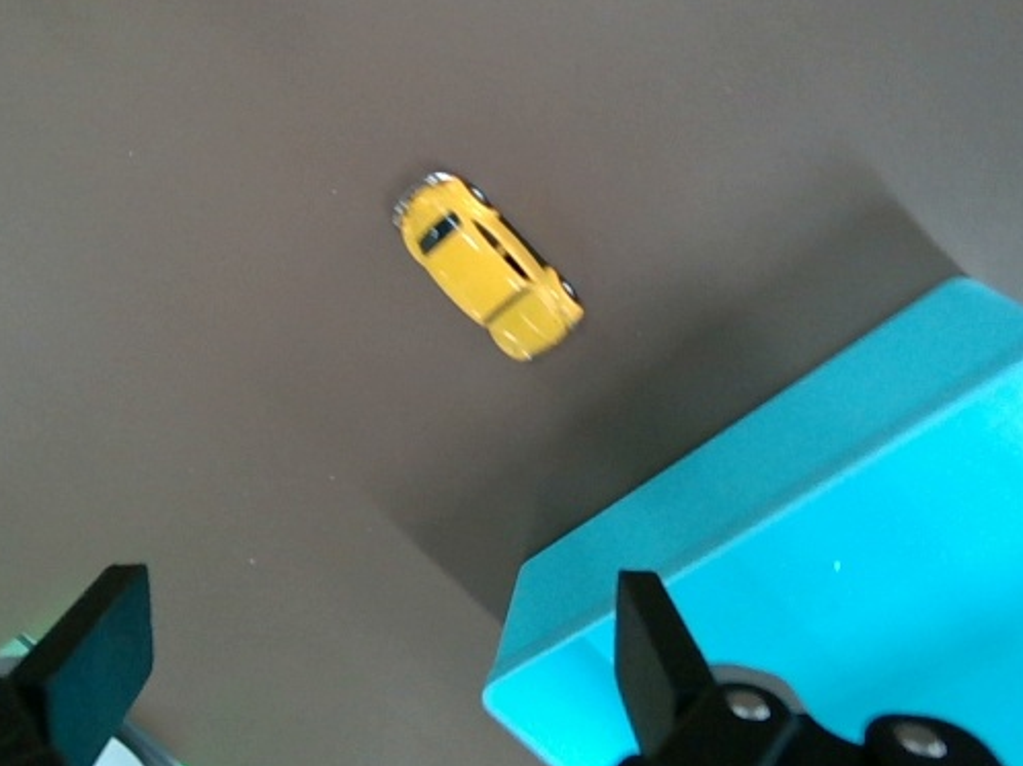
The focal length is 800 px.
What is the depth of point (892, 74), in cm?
36.6
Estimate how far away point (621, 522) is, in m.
0.44
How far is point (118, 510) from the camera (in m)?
0.53
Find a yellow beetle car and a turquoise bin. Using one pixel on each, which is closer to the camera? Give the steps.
Yellow beetle car: pixel (489, 267), depth ≈ 40.5 cm
Turquoise bin: pixel (849, 563), depth ≈ 45.7 cm
Depths: 40.5 < 45.7
Closer: yellow beetle car
